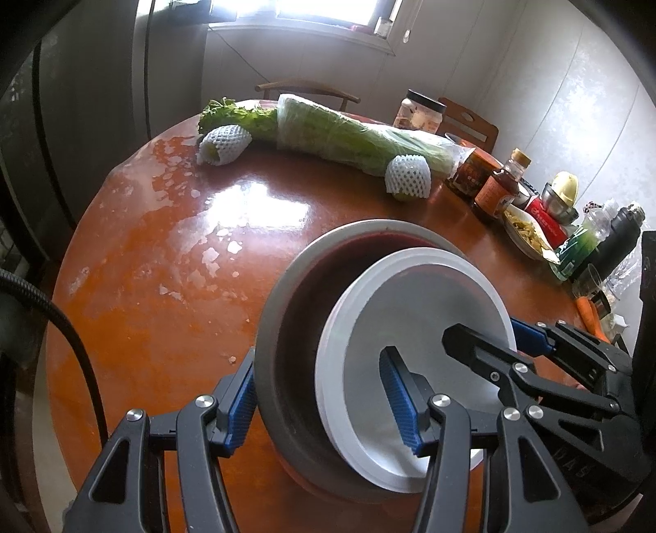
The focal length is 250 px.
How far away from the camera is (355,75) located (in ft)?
3.017

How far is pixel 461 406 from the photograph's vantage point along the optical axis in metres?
0.070

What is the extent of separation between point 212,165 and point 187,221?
11.4 cm

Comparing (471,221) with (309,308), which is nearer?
(309,308)

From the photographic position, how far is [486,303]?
11.3 centimetres

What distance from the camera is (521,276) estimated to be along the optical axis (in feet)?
1.050

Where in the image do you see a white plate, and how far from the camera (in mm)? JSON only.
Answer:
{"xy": [410, 312], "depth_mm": 132}

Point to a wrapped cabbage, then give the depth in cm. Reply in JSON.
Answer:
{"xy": [349, 135], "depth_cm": 29.0}

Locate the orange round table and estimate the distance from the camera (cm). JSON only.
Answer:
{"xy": [163, 265], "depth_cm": 18.4}

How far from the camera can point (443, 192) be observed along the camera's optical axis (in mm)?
395

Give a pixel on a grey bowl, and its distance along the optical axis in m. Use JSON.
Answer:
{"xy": [283, 295], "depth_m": 0.104}

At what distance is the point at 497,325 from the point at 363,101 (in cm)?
135.8

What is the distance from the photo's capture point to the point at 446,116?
0.935m

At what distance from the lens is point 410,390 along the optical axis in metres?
0.084

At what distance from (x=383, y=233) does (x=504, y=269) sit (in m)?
0.305

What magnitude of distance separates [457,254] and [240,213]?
0.205 m

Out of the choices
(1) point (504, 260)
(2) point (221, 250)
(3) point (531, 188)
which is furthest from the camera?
(3) point (531, 188)

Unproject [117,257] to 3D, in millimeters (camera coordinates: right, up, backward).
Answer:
(-194, 27, -174)

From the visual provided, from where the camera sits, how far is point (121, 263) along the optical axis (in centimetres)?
17.3

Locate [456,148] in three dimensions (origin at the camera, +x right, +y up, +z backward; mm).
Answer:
(213, 225, -324)

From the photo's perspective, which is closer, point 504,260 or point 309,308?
point 309,308
